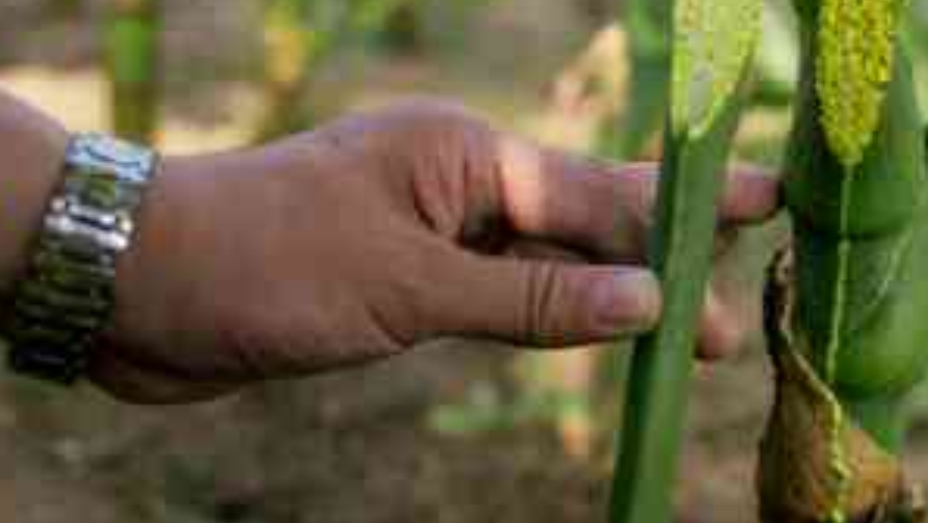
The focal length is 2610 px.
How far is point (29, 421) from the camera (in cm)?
110.6
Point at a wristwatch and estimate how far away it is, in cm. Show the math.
Position in the image: (79, 256)
Edge pixels: (38, 375), (116, 138)
Apparent size = sqrt((116 - 38)^2 + (375 - 138)^2) = 250 px
Actual size: about 6.8 cm
Depth = focal length * actual size / apparent size = 2610 * 6.8 / 250 = 71.0 cm
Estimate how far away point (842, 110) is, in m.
0.658
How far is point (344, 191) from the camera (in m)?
0.725
